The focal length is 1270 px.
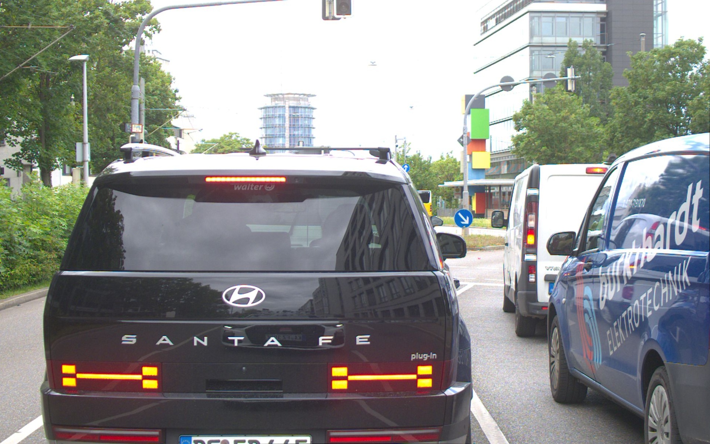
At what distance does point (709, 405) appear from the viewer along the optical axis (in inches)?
225

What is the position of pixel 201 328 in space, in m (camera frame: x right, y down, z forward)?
(-0.58, 0.43, 4.88)

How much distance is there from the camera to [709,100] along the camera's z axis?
60328 millimetres

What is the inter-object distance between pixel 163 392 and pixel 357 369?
75 centimetres

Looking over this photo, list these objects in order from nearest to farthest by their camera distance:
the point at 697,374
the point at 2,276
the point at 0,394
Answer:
1. the point at 697,374
2. the point at 0,394
3. the point at 2,276

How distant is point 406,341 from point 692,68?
62.7 m

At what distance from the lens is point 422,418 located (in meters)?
4.90

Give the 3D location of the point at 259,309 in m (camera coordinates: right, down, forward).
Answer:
(-0.36, 0.35, 4.86)

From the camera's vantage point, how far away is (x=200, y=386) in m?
4.96

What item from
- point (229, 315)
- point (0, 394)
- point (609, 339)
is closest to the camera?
point (229, 315)

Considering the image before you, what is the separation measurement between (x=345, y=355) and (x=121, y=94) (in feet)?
182

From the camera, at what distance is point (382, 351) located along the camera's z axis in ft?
16.0

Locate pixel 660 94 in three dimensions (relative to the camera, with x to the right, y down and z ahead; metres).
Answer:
(15.79, -6.30, 65.08)

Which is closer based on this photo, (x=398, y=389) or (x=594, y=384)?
(x=398, y=389)

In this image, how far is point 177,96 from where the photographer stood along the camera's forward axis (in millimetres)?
79933

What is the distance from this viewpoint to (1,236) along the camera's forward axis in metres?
18.7

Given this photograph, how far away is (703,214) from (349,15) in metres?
22.2

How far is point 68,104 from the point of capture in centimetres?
5027

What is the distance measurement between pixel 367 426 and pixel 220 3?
24574 millimetres

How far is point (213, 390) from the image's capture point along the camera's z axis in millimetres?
4900

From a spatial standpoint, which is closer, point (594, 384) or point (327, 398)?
point (327, 398)

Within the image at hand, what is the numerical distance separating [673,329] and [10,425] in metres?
4.72

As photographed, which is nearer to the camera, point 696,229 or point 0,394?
point 696,229
